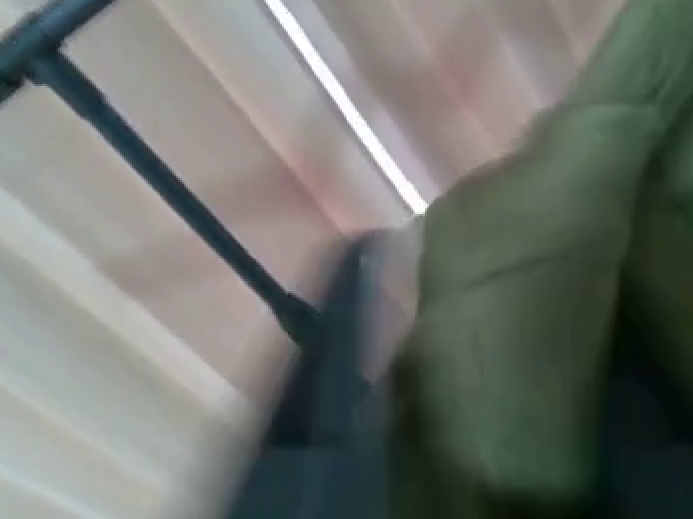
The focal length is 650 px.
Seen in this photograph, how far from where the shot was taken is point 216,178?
80.9 cm

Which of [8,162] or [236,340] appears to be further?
[236,340]

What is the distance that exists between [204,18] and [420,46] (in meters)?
0.23

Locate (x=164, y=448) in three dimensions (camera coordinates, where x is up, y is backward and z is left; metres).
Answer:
(-0.298, -1.061, 0.286)

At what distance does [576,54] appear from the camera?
0.73 meters

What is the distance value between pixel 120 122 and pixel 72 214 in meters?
0.40

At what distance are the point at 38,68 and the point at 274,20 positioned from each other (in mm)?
315

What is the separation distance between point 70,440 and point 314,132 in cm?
62.6

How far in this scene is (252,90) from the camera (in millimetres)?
756

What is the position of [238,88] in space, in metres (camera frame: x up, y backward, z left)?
(0.193, -0.758, 0.120)

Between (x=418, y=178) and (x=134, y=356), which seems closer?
(x=418, y=178)

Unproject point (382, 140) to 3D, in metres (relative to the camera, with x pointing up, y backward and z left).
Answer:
(0.138, -0.763, -0.042)

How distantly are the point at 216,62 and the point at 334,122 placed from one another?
5.61 inches

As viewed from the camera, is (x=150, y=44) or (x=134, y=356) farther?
(x=134, y=356)

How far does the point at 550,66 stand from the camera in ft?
2.38

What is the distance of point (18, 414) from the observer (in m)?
1.00

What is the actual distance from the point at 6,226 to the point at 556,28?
2.227 feet

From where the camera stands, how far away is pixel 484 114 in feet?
2.50

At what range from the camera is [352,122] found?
0.76m

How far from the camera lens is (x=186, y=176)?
0.80m

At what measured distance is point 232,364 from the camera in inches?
37.83
